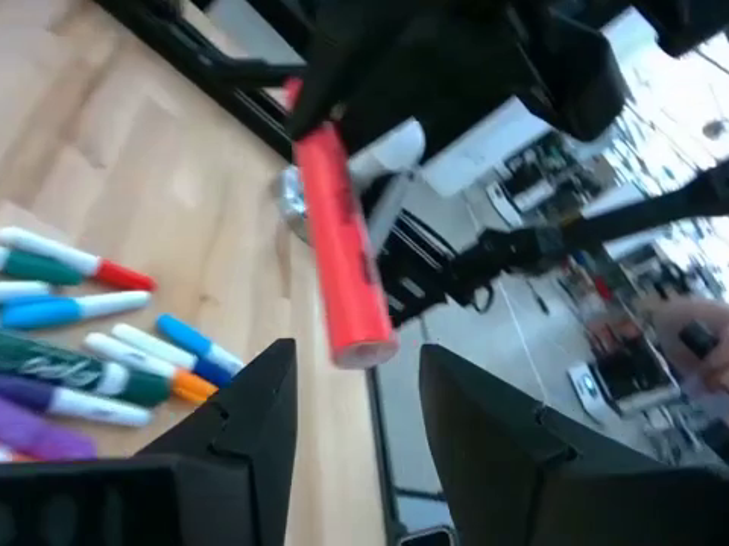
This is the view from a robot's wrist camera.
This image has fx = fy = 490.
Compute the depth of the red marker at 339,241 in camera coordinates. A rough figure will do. About 15 centimetres
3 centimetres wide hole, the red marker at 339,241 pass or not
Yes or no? Yes
